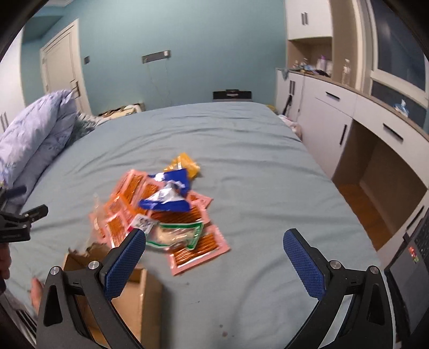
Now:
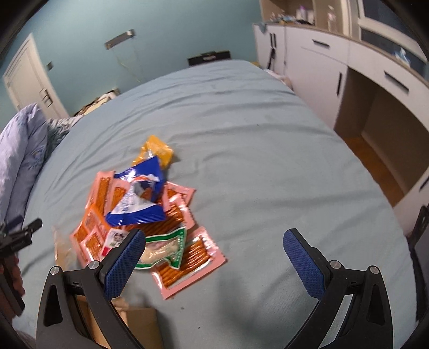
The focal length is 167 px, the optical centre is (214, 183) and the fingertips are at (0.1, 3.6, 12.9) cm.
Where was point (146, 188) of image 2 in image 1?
[177, 188]
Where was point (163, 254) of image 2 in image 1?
[182, 238]
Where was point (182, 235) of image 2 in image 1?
[199, 227]
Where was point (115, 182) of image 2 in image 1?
[149, 180]
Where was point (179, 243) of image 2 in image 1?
[195, 233]
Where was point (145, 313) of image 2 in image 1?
[155, 282]
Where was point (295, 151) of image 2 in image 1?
[292, 183]
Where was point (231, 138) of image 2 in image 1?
[244, 168]
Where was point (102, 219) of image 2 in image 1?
[129, 206]
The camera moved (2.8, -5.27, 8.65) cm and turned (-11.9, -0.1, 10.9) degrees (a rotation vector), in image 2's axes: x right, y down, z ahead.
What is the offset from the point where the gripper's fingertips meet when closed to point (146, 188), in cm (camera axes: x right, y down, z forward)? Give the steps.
Match in image 1: (177, 188)
Lens distortion: too large to triangulate
Estimated depth ≈ 25.4 cm
Right of the camera ≈ -11.0 cm
Down from the camera ≈ 0.8 cm
From the fingertips = (right, down, depth) − fingertips = (-11.0, 0.8, 25.4) − (0.1, 3.6, 12.9) = (-11.1, -2.8, 12.5) cm
If I closed now, would that point be between the fingertips? no
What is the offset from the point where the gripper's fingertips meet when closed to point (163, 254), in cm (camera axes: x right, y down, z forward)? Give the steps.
Match in image 1: (182, 238)
Lens distortion: too large to triangulate
Estimated depth ≈ 22.0 cm
Right of the camera ≈ -7.4 cm
Down from the camera ≈ 10.4 cm
From the fingertips = (right, down, depth) − fingertips = (-7.4, 10.4, 22.0) − (0.1, 3.6, 12.9) = (-7.5, 6.8, 9.1) cm
If I closed now, would that point be between the fingertips? no
